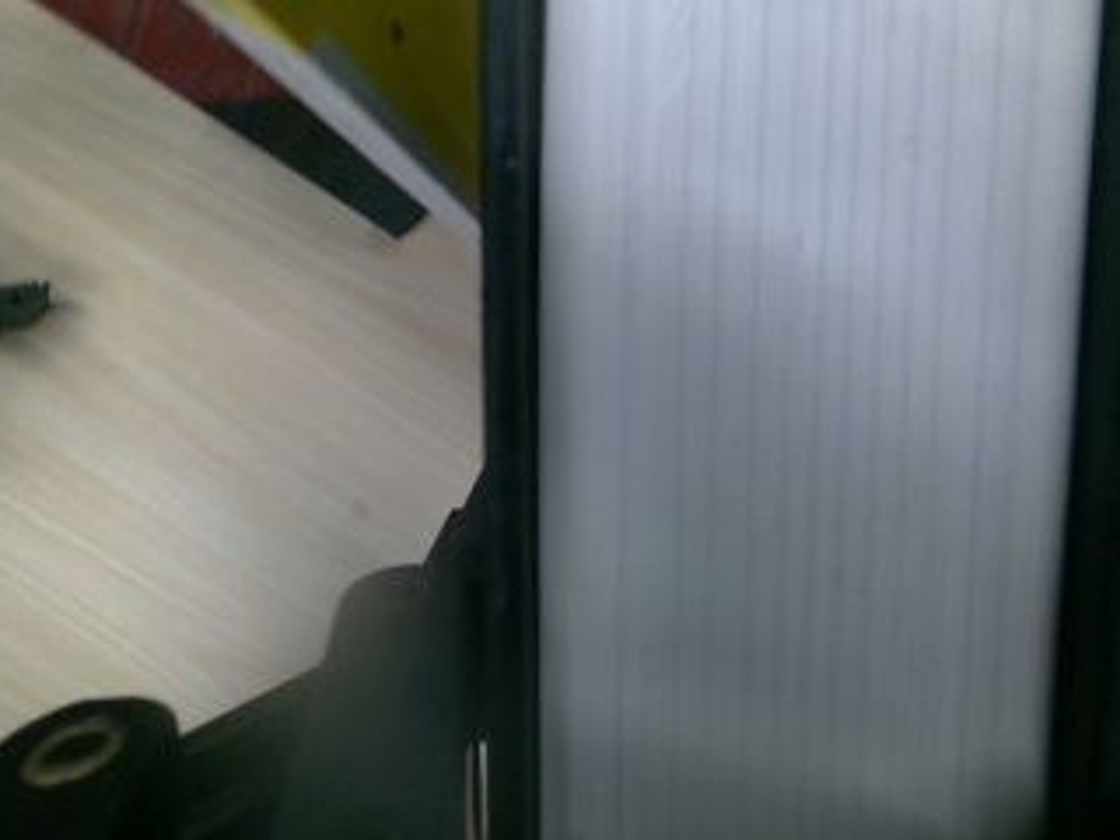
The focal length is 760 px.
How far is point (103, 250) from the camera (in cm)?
27.6
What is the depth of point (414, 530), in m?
0.276
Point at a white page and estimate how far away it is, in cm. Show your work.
Location: (820, 155)
Opposite edges: (545, 417), (1070, 422)
Size in the image = √((1070 − 545)² + (422 − 417)²) = 525 px
Physical size ≈ 4.1 cm
Depth = focal length × physical size / size in the image = 760 × 4.1 / 525 = 5.9 cm
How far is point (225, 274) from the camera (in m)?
0.275
